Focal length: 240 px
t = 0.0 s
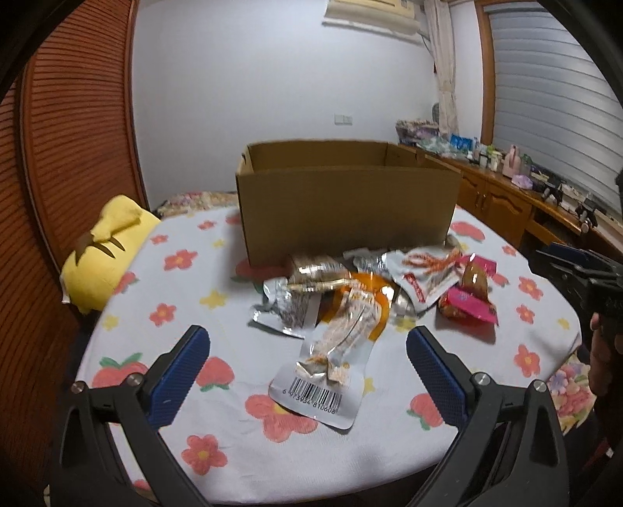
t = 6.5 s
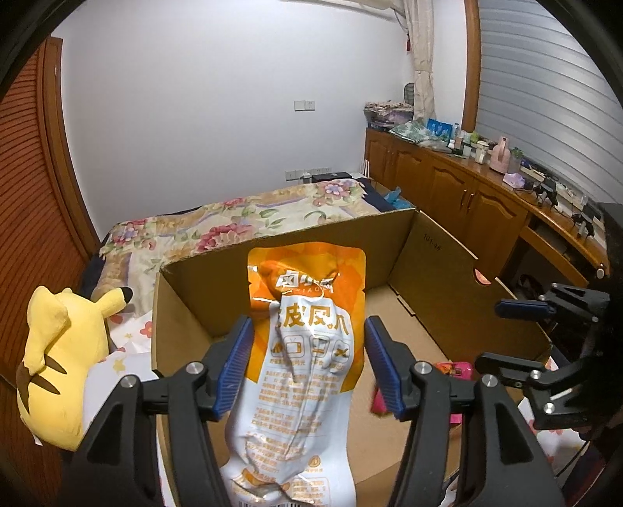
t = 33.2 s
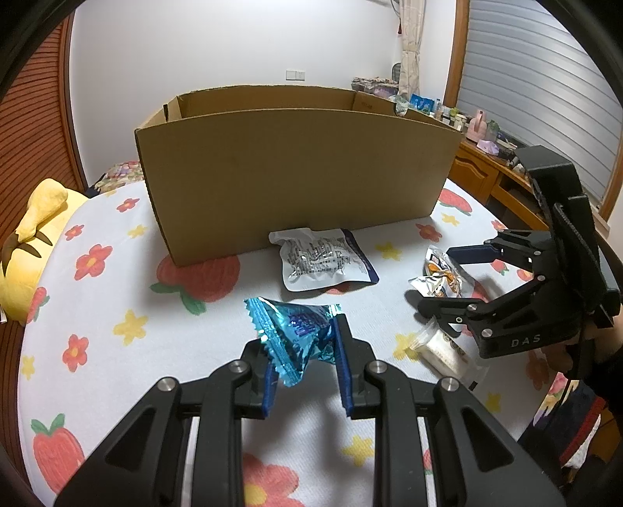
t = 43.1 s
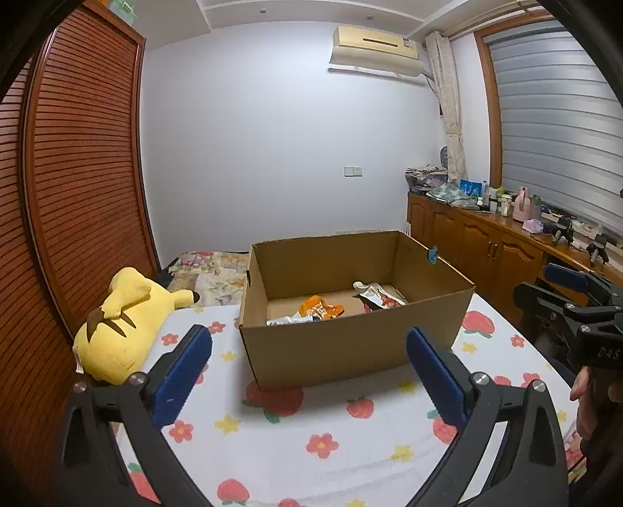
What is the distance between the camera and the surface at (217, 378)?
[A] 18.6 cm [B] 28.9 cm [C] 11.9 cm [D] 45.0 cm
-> B
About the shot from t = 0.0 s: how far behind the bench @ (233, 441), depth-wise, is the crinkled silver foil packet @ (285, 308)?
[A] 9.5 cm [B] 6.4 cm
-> A
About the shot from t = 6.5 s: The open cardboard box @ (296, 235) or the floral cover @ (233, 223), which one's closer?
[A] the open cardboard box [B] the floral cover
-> A
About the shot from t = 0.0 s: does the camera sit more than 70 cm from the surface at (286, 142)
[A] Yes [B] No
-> B
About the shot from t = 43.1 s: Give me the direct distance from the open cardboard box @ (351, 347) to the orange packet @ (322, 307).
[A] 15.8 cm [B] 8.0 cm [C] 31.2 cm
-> A
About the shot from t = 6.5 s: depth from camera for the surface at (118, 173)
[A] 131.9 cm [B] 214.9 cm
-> A
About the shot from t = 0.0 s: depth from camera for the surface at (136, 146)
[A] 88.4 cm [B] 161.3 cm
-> A
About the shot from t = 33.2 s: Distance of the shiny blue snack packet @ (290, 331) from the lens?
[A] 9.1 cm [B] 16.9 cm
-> A
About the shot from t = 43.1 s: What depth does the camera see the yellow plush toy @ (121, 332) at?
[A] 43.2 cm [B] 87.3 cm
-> A
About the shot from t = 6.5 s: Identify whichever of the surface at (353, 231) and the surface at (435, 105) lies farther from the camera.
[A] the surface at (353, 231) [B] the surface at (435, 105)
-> B
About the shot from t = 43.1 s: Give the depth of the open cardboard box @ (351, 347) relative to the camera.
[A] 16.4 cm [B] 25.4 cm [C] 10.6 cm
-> B
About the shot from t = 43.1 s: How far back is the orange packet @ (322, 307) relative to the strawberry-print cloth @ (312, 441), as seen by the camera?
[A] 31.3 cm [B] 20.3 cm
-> B
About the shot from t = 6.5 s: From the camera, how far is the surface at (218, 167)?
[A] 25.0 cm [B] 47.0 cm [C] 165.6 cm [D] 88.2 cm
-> C
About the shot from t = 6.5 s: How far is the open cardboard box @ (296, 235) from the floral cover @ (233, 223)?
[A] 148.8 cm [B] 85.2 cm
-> B
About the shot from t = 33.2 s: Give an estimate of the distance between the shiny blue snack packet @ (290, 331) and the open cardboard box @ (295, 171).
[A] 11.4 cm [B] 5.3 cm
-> A
